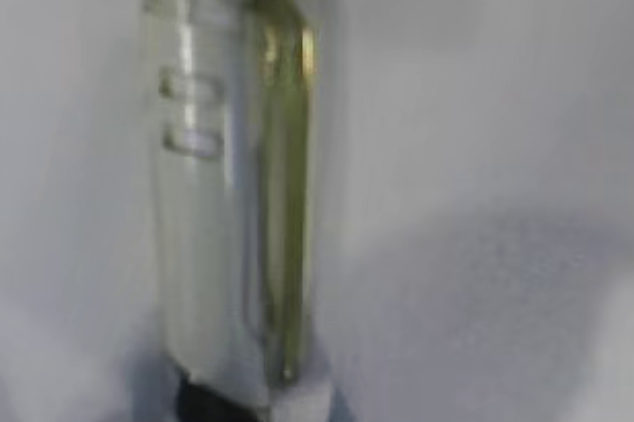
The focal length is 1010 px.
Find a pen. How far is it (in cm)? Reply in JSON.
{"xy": [229, 58], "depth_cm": 9.2}
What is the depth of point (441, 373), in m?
0.114
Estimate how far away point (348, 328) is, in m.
0.112
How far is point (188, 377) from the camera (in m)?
0.105
